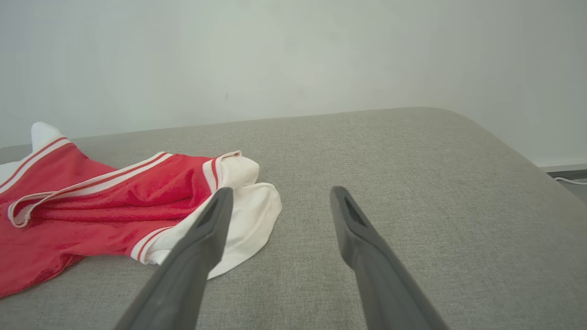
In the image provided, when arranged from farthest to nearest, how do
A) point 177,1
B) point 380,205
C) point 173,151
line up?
point 177,1 > point 173,151 > point 380,205

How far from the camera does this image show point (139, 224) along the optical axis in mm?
213

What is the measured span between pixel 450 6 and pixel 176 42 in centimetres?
52.9

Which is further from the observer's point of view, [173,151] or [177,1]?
[177,1]

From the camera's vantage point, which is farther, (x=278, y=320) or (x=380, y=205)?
(x=380, y=205)

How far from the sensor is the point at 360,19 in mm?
465

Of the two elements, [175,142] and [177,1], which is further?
[177,1]

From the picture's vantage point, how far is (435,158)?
0.941 feet

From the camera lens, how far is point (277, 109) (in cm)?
56.6

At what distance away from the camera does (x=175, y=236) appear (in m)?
0.181

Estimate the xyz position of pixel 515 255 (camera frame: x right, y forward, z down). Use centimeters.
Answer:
(16.6, 18.0, 6.8)

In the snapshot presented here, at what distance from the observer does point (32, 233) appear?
0.219m

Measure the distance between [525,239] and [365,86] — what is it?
1.366 ft

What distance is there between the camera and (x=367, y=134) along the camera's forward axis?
0.345 m

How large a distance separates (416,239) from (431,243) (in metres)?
0.011

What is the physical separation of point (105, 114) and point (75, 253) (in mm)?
504

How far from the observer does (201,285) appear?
7.5 cm

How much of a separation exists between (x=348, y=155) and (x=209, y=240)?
0.241 m

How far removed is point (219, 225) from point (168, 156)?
19.8 centimetres

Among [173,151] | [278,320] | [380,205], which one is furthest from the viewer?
[173,151]

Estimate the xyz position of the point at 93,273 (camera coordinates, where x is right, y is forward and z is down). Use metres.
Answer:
(-0.163, 0.193, 0.089)

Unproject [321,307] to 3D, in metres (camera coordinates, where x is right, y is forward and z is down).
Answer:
(0.018, 0.164, 0.095)

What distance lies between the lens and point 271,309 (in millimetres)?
165
